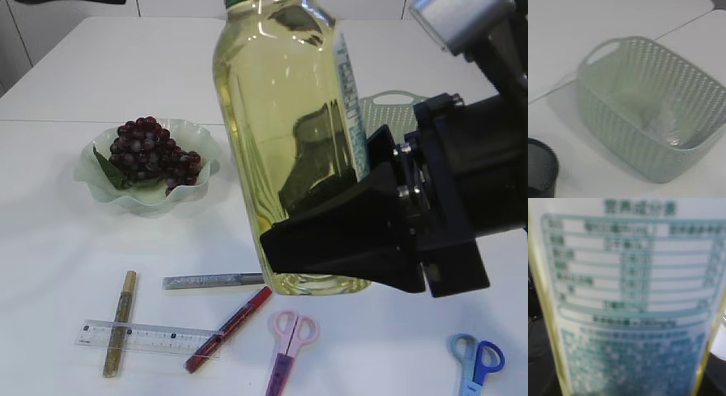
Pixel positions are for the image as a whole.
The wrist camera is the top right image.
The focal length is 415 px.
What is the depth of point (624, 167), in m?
0.588
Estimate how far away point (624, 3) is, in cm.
86.6
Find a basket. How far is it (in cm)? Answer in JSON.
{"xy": [655, 167], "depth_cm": 54.2}
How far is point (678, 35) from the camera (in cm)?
80.9
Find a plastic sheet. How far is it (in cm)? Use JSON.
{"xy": [667, 125], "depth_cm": 61.8}
